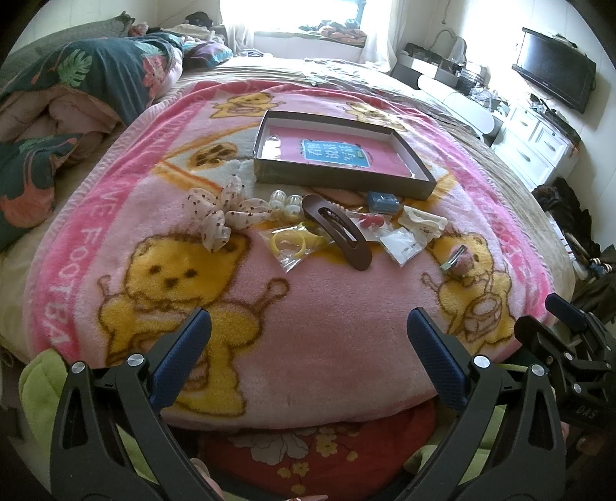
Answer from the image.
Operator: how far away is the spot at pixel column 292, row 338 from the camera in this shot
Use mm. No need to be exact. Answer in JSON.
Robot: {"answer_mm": 205}
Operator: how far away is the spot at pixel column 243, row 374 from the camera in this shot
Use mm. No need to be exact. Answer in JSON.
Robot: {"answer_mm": 188}
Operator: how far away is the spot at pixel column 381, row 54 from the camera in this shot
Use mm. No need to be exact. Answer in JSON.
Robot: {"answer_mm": 2004}
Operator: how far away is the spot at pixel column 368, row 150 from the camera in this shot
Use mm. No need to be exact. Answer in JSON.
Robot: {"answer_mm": 462}
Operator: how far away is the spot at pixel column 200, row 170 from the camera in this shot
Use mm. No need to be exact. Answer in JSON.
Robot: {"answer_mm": 352}
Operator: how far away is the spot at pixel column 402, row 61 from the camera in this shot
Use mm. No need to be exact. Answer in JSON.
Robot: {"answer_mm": 2015}
